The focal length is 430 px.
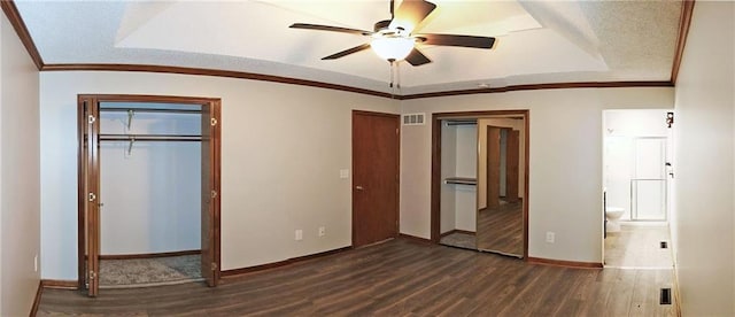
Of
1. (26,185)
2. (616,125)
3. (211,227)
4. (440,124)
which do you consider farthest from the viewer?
(616,125)

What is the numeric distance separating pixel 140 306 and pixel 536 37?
173 inches

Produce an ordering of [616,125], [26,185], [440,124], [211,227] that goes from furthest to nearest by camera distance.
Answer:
[616,125], [440,124], [211,227], [26,185]

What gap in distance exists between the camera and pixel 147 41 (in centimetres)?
352

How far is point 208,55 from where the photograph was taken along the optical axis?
3803mm

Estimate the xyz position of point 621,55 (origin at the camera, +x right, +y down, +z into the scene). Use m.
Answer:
(2.16, -0.87, 3.62)

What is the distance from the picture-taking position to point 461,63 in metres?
4.81

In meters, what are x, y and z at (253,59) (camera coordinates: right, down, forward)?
(-1.07, -0.93, 3.99)

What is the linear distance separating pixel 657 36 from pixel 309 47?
286cm

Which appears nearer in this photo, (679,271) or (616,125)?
(679,271)

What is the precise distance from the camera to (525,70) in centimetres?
455

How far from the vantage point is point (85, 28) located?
10.4 feet

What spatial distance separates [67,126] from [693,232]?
4.98 m

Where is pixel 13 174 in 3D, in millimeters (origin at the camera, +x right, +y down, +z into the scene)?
(-2304, 101, 2768)

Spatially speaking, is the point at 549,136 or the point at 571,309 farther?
the point at 549,136

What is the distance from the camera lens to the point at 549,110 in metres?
5.04

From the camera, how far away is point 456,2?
3.46 meters

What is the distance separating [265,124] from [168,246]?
2182 mm

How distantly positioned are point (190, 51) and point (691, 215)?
3.87 meters

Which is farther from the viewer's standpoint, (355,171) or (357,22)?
(355,171)

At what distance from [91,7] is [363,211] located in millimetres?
3875

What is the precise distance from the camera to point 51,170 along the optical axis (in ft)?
12.9

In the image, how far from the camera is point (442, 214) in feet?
20.9
